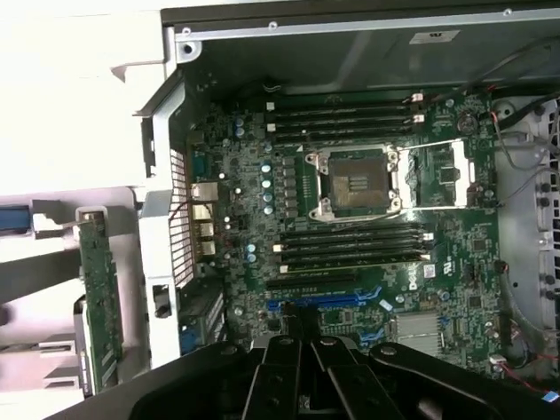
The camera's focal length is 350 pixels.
The actual distance between pixel 502,52 and pixel 18,372 is close to fifty-five centimetres.
The camera depth at the gpu located at 101,306 is thirty-one centimetres.
The 3D distance between pixel 35,322 and the gpu located at 101,306 comes to twelve centimetres.
Taking depth into account, pixel 64,93 and pixel 349,198 are thirty-two centimetres apart.
Out of pixel 35,322 and pixel 502,52, closest to the camera is pixel 502,52.
The picture puts pixel 18,372 at a depth of thirty-six centimetres.
Pixel 64,93 is at a depth of thirty-six centimetres.
